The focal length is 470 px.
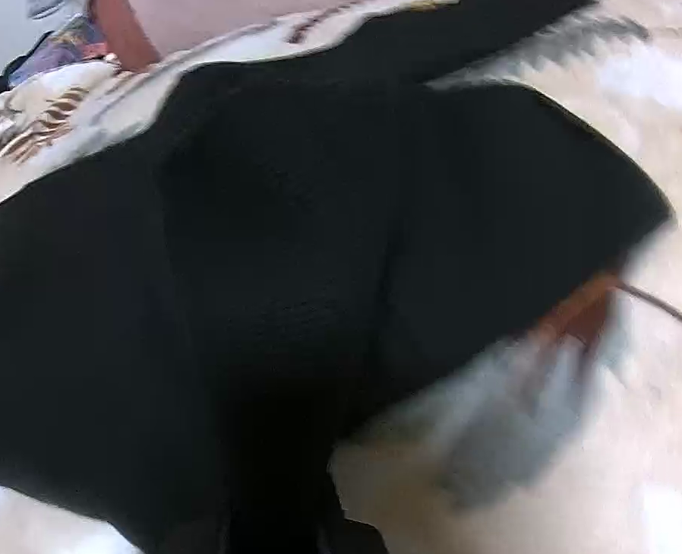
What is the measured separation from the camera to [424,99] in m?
0.206

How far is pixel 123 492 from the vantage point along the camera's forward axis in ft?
0.456

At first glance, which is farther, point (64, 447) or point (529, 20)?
point (529, 20)

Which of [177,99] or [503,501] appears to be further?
[177,99]

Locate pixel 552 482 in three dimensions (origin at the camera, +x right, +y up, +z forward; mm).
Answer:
(62, -54, 113)

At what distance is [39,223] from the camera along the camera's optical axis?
11.04 inches

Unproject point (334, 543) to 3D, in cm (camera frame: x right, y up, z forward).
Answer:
(0.0, -5.2, 8.2)

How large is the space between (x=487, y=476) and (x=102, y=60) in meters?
0.748

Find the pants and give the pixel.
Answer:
(292,238)

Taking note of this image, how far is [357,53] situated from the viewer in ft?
0.980

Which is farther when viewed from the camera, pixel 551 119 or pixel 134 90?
pixel 134 90

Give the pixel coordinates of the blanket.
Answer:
(670, 450)

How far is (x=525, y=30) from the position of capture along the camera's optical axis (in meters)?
0.278

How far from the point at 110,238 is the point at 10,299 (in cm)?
8.1

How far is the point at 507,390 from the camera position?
0.136 meters

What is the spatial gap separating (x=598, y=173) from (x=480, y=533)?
0.470 feet

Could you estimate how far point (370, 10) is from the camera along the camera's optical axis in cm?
40.7

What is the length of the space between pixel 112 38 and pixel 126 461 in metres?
0.669

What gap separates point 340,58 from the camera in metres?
0.299
